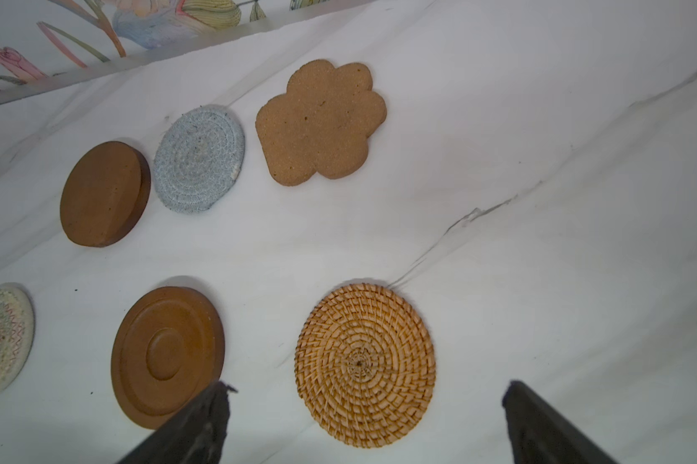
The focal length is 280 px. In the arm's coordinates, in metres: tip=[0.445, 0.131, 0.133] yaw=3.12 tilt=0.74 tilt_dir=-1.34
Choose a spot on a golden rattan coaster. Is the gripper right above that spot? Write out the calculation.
Golden rattan coaster: at (364, 349)
Where the gripper would land: (400, 356)
Gap right in the picture ≈ -0.028 m
Gap up in the picture ≈ 0.003 m
Picture right, in the arm's axes = (cos(yaw), sin(yaw)) = (cos(3.12), sin(3.12)) = (-1.000, 0.022)
Picture up, in the arm's axes = (-sin(yaw), cos(yaw)) = (-0.022, -1.000)
Move = gap right × picture right + gap up × picture up = -0.028 × (-1.000, 0.022) + 0.003 × (-0.022, -1.000) = (0.028, -0.004) m
Target = tip + move = (0.445, 0.131) + (0.028, -0.004) = (0.473, 0.127) m
Distance to move = √(0.028² + (-0.004)²) = 0.028 m
Lined up (within 0.02 m)? 0.028 ≥ 0.02, so no
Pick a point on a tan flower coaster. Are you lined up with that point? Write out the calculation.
Tan flower coaster: at (316, 124)
Where the gripper would land: (400, 356)
Gap right in the picture ≈ -0.071 m
Gap up in the picture ≈ 0.184 m
Picture right, in the arm's axes = (cos(yaw), sin(yaw)) = (cos(3.12), sin(3.12)) = (-1.000, 0.022)
Picture up, in the arm's axes = (-sin(yaw), cos(yaw)) = (-0.022, -1.000)
Move = gap right × picture right + gap up × picture up = -0.071 × (-1.000, 0.022) + 0.184 × (-0.022, -1.000) = (0.067, -0.186) m
Target = tip + move = (0.445, 0.131) + (0.067, -0.186) = (0.512, -0.055) m
Distance to move = √(0.067² + (-0.186)²) = 0.198 m
Lined up (within 0.02 m)? 0.198 ≥ 0.02, so no
